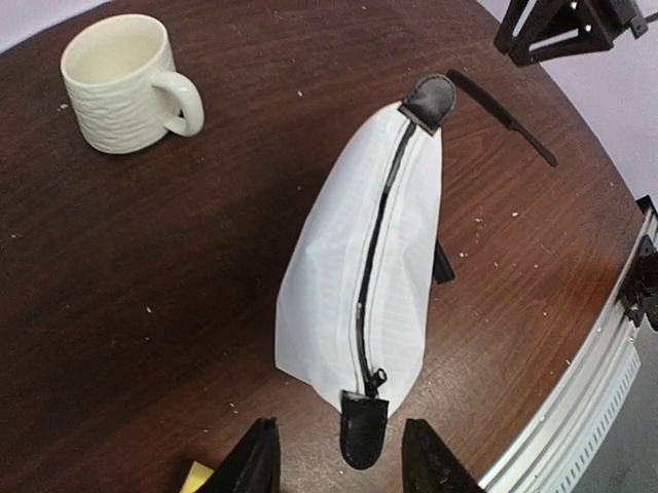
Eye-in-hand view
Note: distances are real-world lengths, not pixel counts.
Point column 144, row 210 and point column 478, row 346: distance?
12.6 inches.
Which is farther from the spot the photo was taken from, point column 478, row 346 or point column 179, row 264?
Point column 478, row 346.
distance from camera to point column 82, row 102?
7.6 inches.
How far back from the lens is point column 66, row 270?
8.6 inches.
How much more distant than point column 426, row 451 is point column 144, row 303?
6.3 inches.
